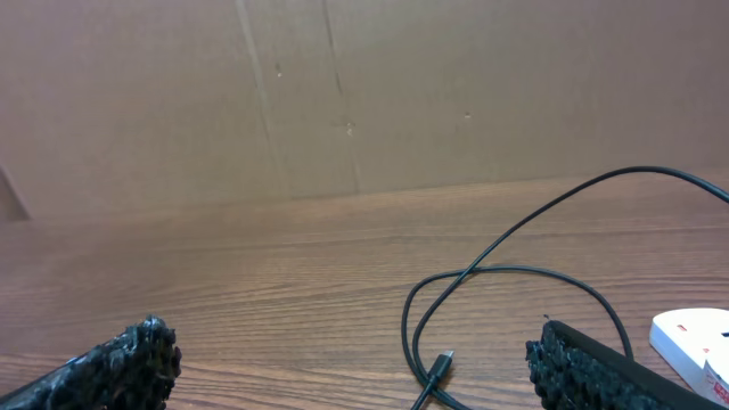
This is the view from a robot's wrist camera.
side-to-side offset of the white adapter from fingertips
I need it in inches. right 9.3 inches
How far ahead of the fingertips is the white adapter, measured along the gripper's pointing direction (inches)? ~5.2 inches
